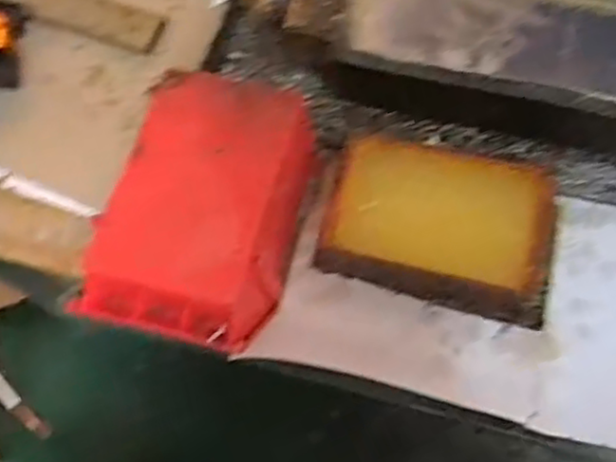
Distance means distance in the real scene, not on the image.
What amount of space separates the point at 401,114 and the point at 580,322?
0.293 m

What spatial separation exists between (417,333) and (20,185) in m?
0.465

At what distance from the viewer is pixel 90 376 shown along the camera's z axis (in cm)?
143.7

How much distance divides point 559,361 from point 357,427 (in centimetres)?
76.7

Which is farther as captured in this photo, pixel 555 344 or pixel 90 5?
pixel 90 5

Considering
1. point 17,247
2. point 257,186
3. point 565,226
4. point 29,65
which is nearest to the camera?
point 257,186

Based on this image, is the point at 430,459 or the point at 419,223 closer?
the point at 419,223

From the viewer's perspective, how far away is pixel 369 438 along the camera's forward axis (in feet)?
4.359

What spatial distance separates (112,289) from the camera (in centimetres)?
61.7

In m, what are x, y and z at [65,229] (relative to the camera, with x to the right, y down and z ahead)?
(-0.258, 0.000, 0.787)

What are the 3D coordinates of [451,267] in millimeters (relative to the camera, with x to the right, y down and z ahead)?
(133, 35, 631)

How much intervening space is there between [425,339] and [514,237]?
0.129 meters

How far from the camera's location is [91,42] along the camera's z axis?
881 millimetres

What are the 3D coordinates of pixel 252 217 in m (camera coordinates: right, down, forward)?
(-0.044, -0.010, 0.594)

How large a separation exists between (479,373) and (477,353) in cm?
2.1

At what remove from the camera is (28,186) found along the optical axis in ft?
2.639

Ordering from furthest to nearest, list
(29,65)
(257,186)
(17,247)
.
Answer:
(29,65)
(17,247)
(257,186)

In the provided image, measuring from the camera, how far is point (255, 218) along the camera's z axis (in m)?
0.596

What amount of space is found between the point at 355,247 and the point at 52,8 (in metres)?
0.505

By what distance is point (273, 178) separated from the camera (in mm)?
617

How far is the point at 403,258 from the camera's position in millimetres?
640

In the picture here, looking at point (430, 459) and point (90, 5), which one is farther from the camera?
point (430, 459)

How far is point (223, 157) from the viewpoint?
0.626m
